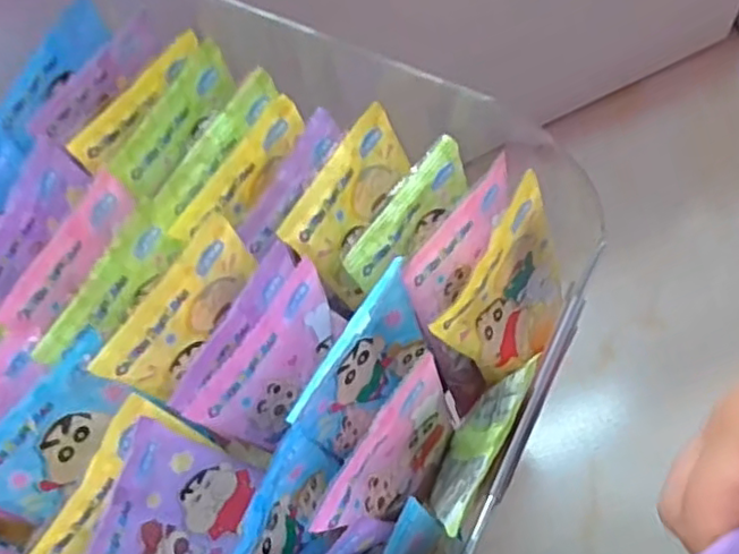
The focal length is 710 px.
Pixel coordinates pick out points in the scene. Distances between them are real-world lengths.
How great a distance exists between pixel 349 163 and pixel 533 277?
0.099 metres

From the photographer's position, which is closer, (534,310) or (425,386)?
(425,386)

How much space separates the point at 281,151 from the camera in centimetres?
34.6

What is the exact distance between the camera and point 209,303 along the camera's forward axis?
1.046 ft

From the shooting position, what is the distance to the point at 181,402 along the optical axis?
292 mm

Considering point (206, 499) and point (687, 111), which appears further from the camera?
point (687, 111)

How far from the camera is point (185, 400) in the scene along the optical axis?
11.52 inches

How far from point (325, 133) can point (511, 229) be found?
10.5 cm

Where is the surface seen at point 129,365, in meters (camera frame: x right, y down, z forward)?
(-0.093, 0.037, 0.301)

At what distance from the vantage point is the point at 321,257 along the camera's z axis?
334mm

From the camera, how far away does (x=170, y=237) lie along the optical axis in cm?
33.1

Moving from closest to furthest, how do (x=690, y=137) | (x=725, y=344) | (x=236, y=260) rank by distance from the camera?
1. (x=236, y=260)
2. (x=725, y=344)
3. (x=690, y=137)

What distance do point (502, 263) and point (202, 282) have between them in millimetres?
125

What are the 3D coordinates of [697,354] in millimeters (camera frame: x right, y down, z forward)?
(306, 70, 617)

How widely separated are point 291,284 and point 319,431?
6.2cm

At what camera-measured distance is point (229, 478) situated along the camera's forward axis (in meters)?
0.314

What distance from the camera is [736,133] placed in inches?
26.97

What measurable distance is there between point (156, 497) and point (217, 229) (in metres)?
0.112

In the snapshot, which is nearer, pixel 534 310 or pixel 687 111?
pixel 534 310

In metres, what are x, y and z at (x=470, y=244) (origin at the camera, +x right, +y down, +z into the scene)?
(0.046, -0.014, 0.319)

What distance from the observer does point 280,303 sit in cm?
30.5

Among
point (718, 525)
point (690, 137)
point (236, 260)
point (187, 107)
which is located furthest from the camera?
point (690, 137)

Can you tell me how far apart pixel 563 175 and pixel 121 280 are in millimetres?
492
